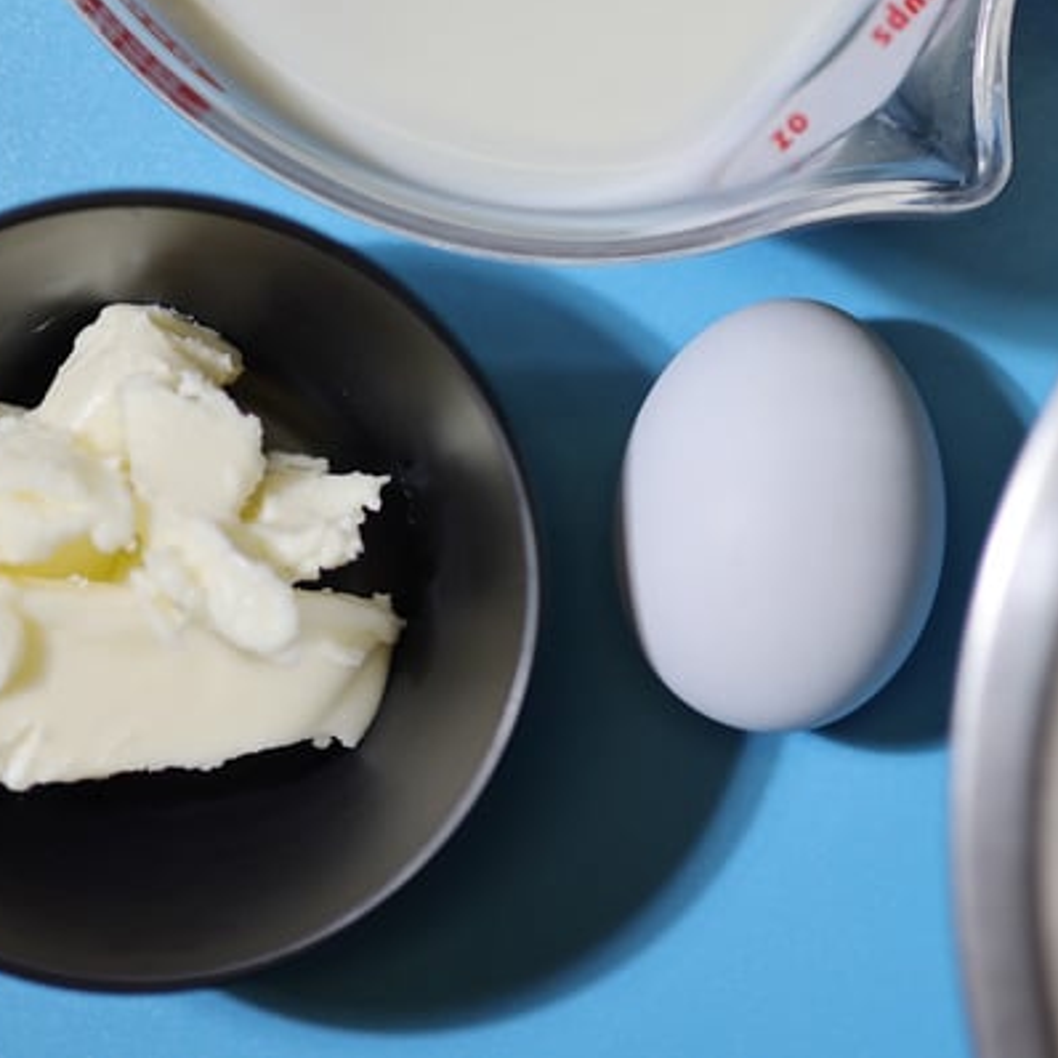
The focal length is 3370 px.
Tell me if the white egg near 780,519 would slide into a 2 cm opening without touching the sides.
no
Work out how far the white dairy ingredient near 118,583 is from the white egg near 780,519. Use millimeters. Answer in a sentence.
The 3D distance between the white dairy ingredient near 118,583 and the white egg near 780,519 comes to 88 mm.
